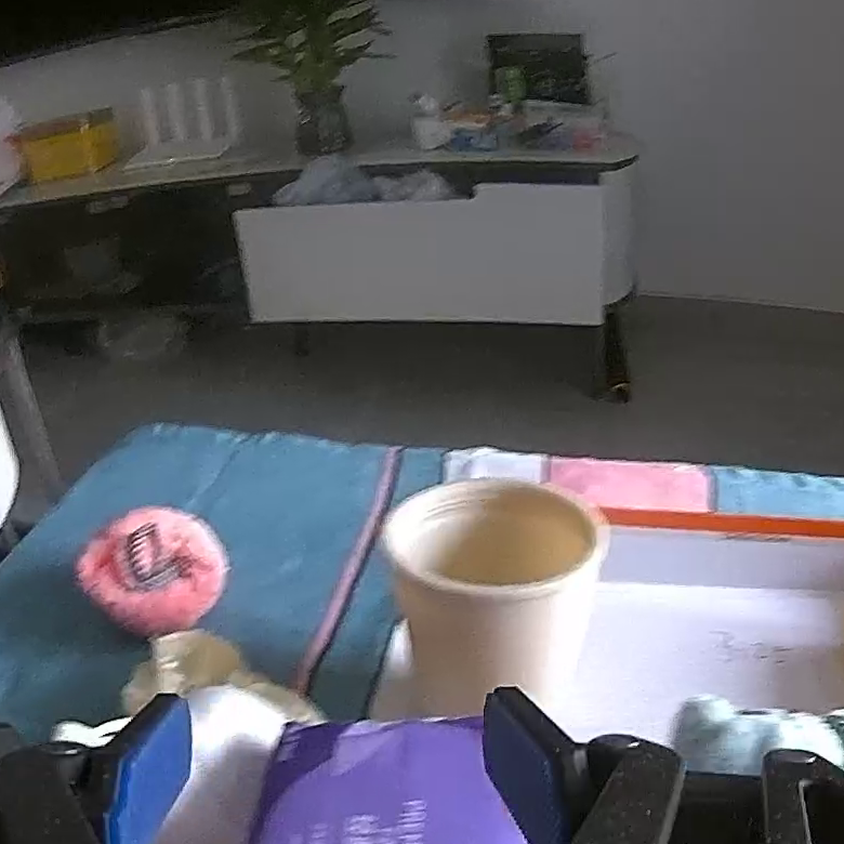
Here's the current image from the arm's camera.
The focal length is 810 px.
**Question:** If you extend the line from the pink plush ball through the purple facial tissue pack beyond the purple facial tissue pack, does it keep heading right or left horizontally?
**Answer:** right

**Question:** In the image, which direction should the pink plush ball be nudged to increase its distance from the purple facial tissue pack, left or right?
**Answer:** left

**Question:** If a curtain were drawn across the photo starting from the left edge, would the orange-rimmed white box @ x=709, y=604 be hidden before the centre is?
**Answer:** no

